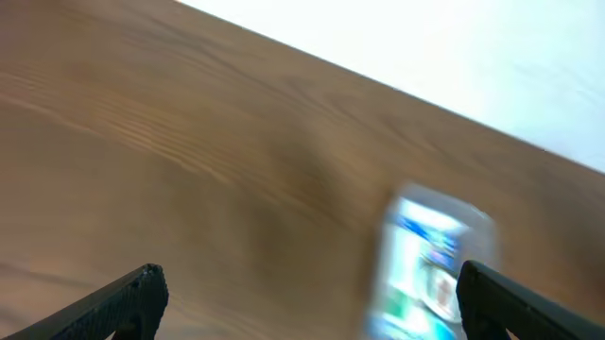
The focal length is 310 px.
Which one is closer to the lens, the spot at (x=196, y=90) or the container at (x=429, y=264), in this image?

container at (x=429, y=264)

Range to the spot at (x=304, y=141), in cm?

53.4

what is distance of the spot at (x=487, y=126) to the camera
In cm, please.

66.1

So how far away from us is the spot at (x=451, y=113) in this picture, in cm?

65.4

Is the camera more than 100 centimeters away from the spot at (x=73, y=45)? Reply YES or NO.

NO.

